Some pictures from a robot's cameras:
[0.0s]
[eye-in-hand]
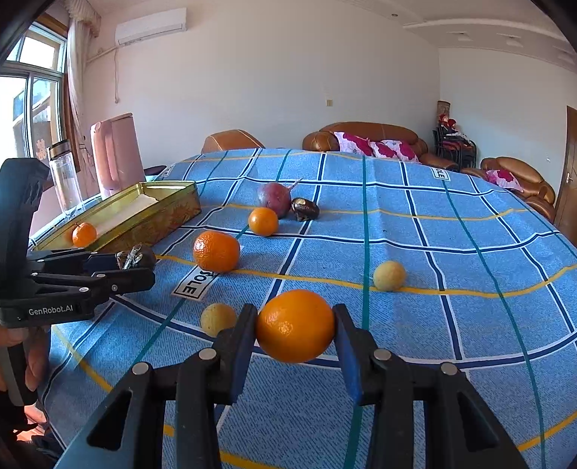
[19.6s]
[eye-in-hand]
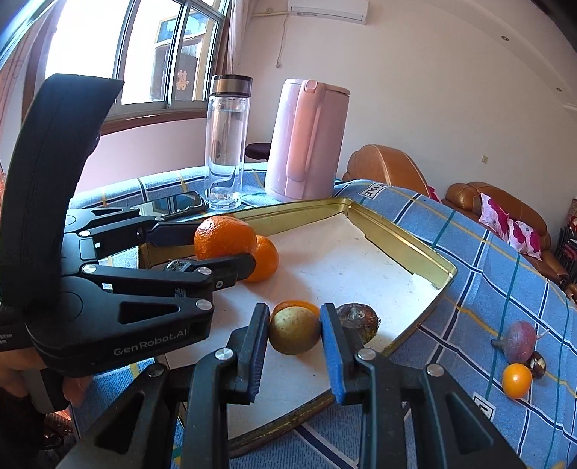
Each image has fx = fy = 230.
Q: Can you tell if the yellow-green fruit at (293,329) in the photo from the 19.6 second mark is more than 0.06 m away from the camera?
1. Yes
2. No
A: 1
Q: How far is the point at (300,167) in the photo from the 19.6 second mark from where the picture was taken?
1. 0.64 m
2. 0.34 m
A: 2
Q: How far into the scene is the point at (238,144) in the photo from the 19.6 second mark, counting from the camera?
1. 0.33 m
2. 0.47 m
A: 1
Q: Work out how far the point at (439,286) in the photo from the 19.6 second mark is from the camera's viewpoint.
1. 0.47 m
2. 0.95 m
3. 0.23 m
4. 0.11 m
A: 3
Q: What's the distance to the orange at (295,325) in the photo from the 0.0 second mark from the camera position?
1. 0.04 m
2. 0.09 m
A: 2
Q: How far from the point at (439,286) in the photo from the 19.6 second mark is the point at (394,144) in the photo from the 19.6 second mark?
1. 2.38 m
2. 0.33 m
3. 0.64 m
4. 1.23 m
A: 1
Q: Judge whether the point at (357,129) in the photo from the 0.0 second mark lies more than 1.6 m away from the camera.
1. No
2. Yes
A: 2
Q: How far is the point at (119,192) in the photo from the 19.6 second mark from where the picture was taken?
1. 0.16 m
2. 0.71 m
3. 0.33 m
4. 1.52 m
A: 3
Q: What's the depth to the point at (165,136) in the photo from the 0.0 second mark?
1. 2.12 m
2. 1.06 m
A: 1
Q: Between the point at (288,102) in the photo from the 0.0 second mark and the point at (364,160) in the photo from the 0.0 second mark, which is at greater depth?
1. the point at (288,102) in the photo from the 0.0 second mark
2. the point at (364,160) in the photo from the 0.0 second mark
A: 1
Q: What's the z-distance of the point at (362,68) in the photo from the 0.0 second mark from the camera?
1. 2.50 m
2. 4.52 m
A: 1
